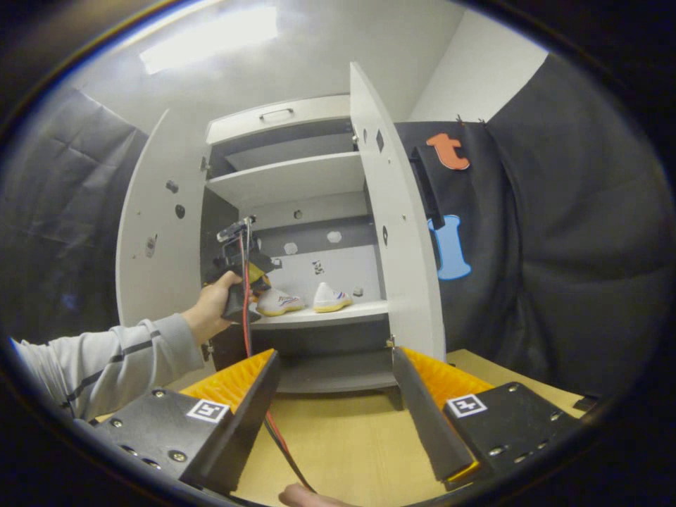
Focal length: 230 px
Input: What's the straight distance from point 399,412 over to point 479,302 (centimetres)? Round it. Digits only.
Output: 69
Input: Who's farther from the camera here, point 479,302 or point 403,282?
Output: point 479,302
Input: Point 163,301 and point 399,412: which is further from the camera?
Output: point 399,412
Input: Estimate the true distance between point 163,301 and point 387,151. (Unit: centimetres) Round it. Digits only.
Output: 51
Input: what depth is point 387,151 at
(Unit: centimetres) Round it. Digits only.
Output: 29
